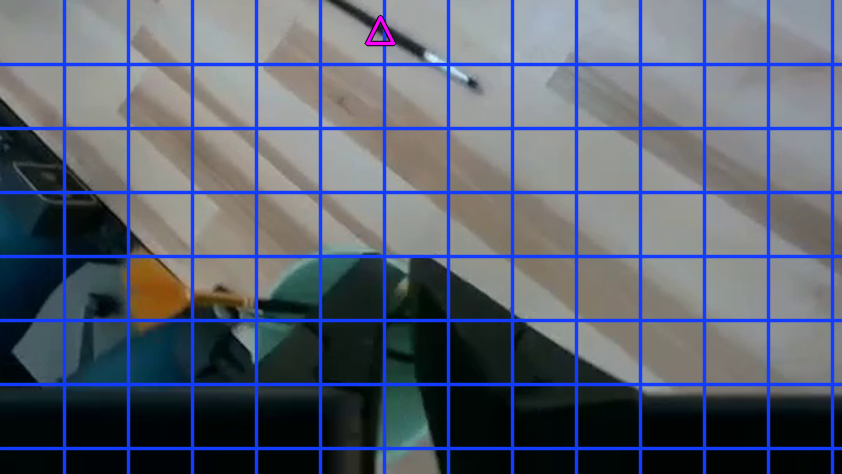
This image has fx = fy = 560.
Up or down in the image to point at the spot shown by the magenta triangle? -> up
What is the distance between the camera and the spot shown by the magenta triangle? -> about 13.4 inches
